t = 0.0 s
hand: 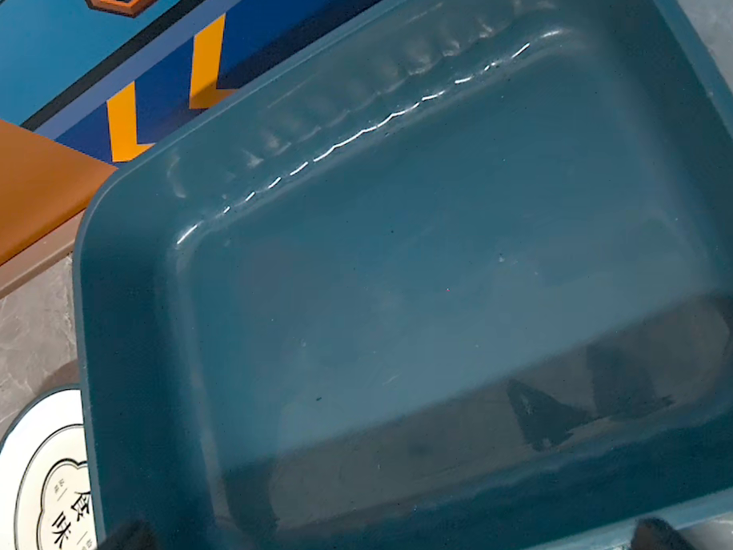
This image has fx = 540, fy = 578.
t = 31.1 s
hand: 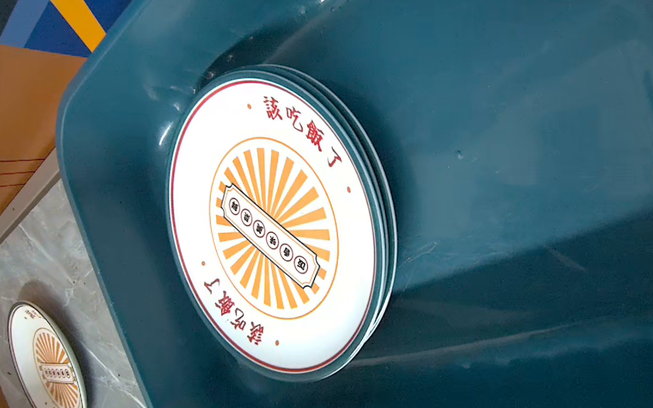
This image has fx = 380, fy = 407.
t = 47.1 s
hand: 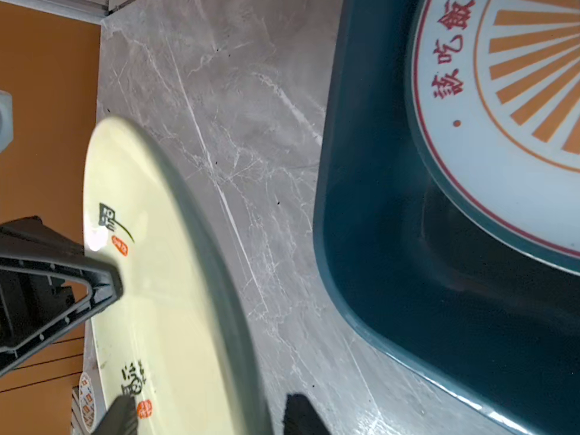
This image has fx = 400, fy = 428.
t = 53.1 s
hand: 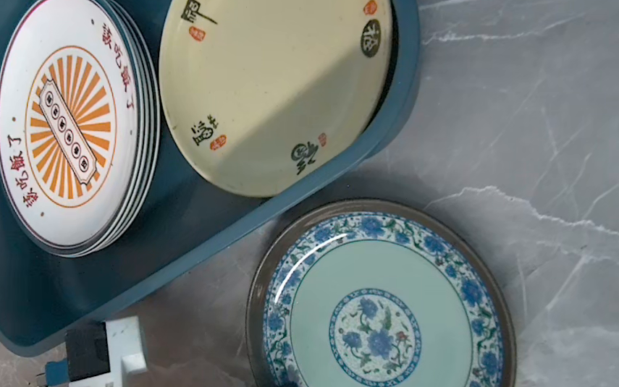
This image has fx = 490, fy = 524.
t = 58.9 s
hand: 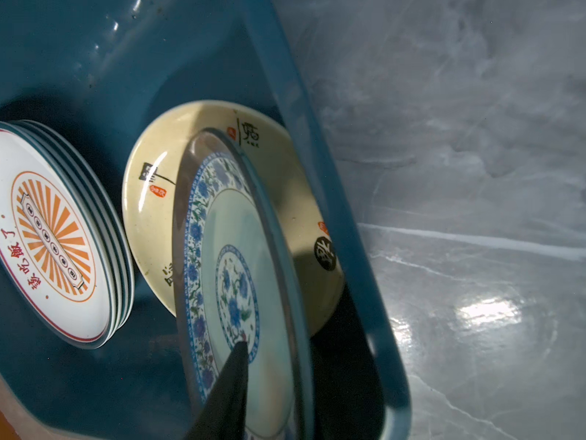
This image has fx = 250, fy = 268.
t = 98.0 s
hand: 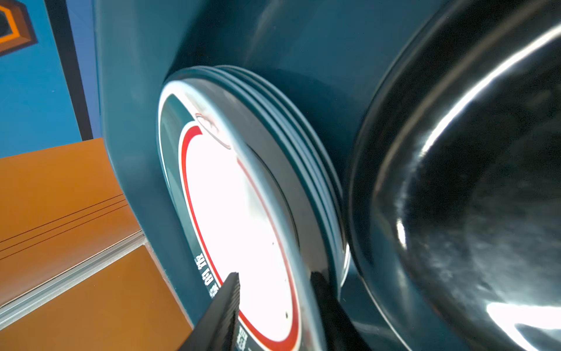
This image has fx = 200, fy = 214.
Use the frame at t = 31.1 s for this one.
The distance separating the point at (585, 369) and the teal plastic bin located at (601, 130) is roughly 10.3 cm.
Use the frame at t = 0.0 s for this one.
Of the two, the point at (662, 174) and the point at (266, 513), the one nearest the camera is the point at (662, 174).
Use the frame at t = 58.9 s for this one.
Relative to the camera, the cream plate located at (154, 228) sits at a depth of 16.6 cm.
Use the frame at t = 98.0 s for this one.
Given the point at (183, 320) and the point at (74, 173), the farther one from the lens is the point at (183, 320).
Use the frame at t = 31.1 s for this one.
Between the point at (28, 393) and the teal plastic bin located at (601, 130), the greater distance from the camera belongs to the point at (28, 393).
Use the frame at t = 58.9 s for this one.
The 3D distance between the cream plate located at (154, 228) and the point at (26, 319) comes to 20.7 cm.
